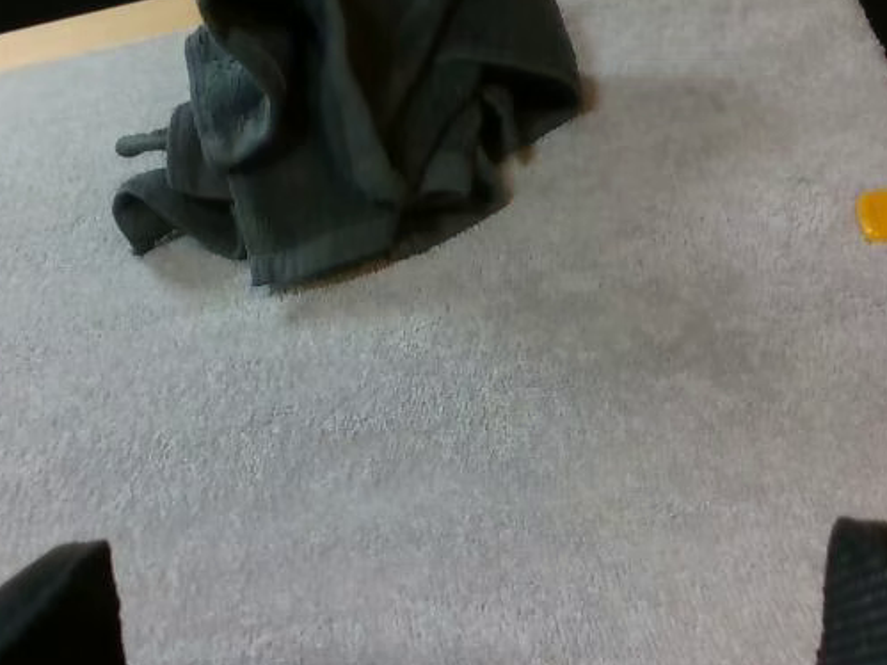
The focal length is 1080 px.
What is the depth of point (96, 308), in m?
0.539
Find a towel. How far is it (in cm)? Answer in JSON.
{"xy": [374, 61], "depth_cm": 48.6}
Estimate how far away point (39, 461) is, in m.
0.480
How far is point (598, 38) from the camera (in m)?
0.574
